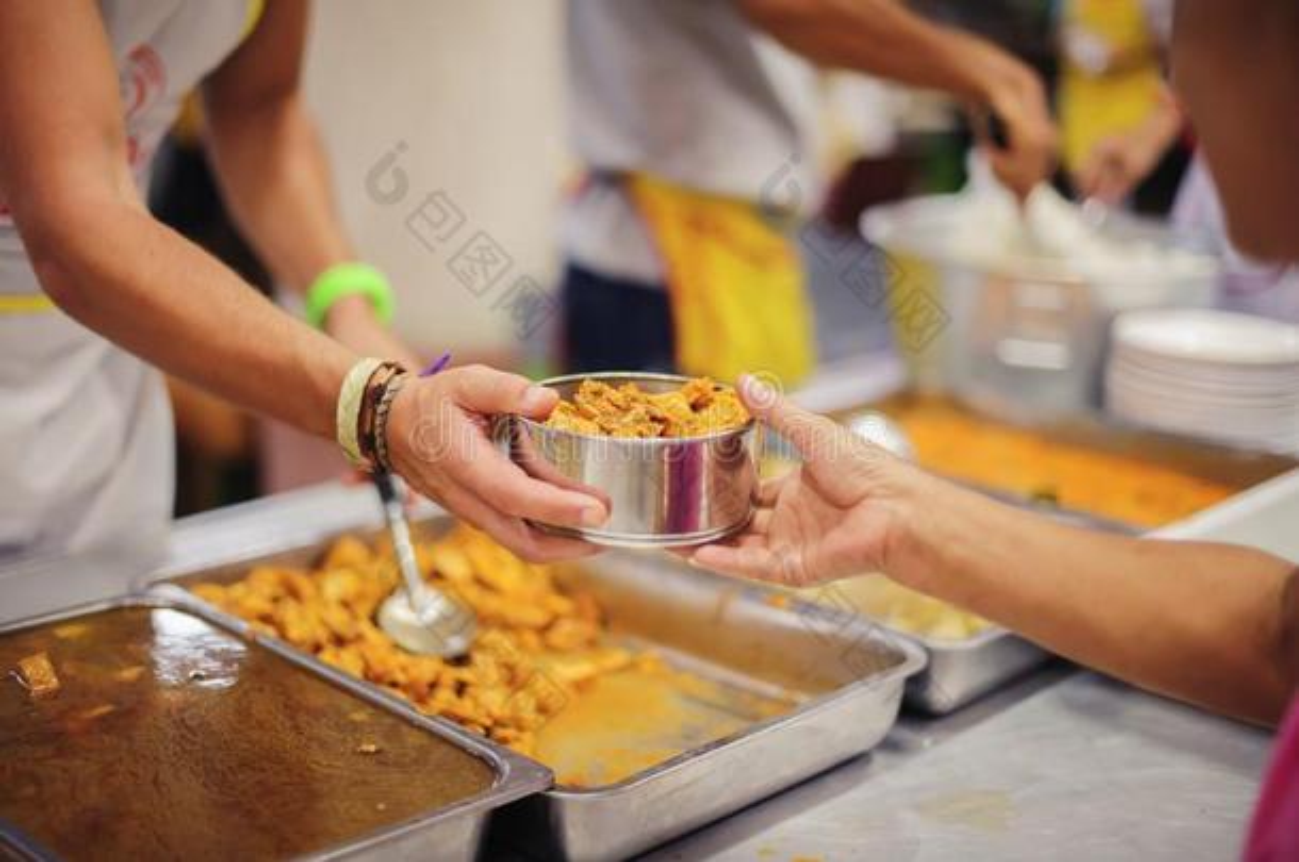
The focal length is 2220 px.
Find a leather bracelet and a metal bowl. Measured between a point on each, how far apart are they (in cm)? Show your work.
Leather bracelet: at (373, 411), depth ≈ 134.7 cm
Metal bowl: at (646, 473), depth ≈ 126.7 cm
Difference across the image ≈ 16.9 cm
Depth difference = 134.7 − 126.7 = 8.0 cm
Straight-line distance = √(difference across the image² + depth difference²) = √(16.9² + 8.0²) = 18.7 cm
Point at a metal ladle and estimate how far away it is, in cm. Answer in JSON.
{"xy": [416, 597], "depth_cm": 150.7}
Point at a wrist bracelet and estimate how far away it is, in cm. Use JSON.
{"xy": [352, 407], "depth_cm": 134.8}
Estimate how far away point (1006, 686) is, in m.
1.499
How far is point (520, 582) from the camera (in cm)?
160.7
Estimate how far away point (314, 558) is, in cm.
161.0
